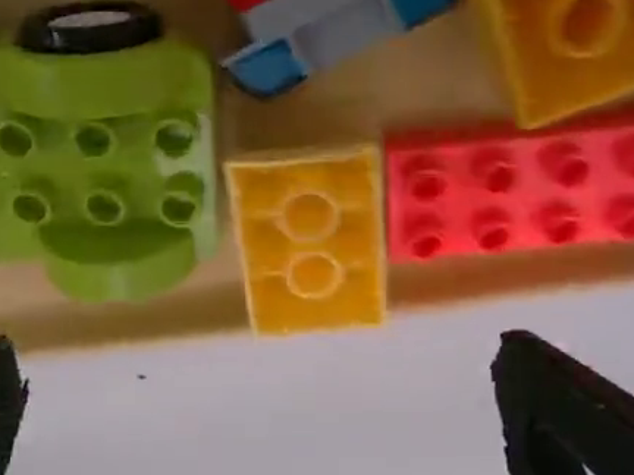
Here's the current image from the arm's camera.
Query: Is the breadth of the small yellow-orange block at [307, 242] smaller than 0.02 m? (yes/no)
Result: no
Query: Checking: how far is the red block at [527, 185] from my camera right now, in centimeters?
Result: 13.2 cm
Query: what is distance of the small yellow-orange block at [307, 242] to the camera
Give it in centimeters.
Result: 12.8 cm
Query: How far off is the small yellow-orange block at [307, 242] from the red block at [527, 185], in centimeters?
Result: 5.3 cm
